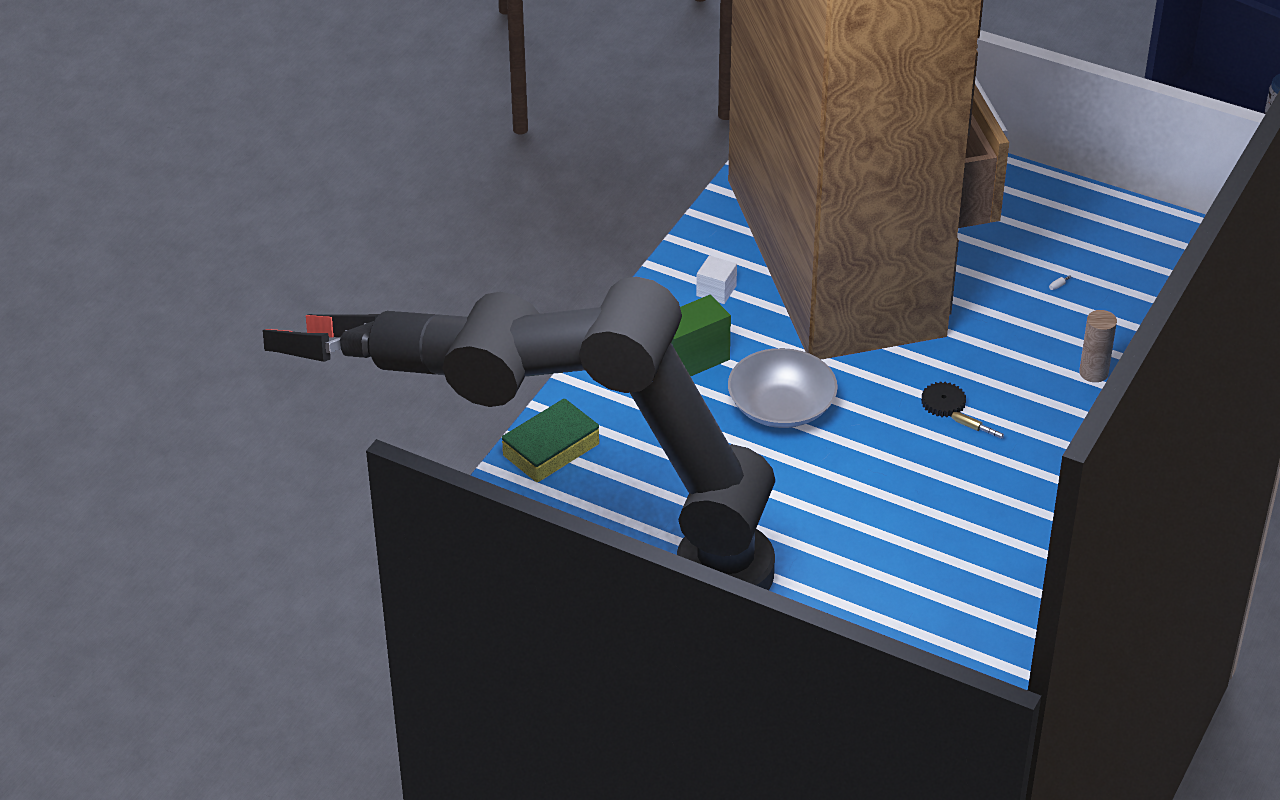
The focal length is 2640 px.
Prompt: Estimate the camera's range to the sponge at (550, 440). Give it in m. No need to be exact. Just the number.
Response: 3.0

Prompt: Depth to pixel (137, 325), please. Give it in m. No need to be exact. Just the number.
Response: 4.5

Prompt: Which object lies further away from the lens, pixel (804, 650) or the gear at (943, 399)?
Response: gear at (943, 399)

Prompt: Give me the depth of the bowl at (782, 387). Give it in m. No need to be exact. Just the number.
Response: 3.1

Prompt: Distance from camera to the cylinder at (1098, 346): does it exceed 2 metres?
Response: yes

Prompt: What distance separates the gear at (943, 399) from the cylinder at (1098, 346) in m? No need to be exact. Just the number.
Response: 0.2

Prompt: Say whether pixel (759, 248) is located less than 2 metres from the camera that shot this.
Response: no

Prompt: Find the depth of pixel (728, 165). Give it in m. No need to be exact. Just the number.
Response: 3.4

